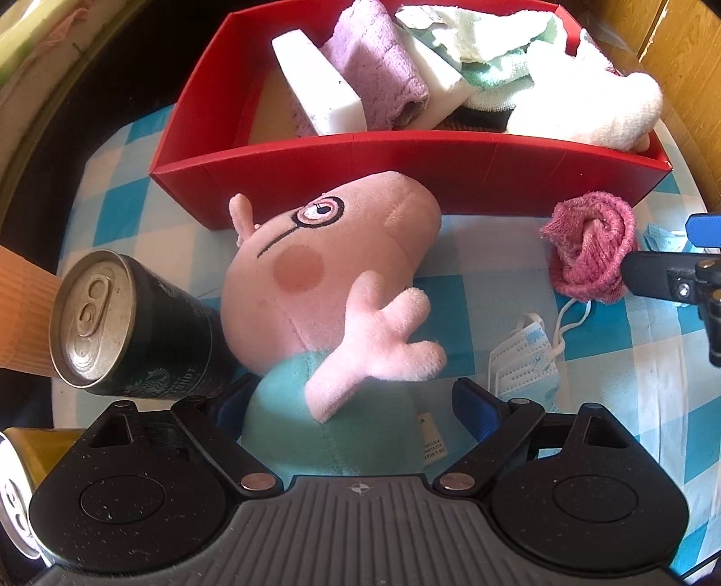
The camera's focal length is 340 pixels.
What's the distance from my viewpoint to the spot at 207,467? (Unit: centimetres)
6.6 centimetres

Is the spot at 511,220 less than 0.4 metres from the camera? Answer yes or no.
Yes

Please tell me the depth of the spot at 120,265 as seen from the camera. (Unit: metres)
0.099 metres

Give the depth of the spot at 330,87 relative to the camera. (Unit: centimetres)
13.6 centimetres

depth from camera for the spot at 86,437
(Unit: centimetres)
6.2 centimetres

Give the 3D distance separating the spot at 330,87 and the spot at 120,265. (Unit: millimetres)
121 millimetres

